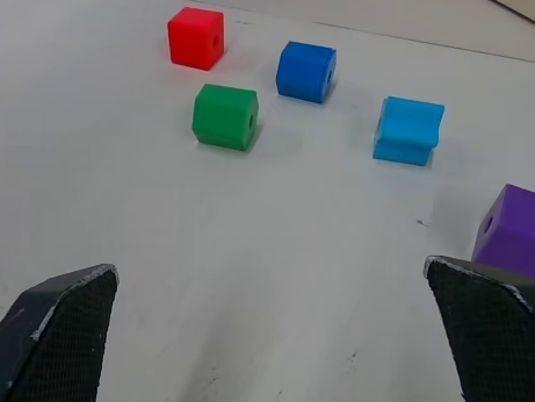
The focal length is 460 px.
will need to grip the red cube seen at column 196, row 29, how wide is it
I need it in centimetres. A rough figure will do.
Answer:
Probably around 4 cm.
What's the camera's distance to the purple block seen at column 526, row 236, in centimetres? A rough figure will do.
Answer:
Depth: 18 cm.
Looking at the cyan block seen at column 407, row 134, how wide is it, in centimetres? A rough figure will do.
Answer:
3 cm wide.
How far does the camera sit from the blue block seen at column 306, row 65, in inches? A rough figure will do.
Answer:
11 in or so.
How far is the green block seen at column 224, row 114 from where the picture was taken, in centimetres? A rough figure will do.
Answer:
24 cm, roughly.
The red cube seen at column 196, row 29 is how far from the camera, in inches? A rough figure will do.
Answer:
Approximately 12 in.
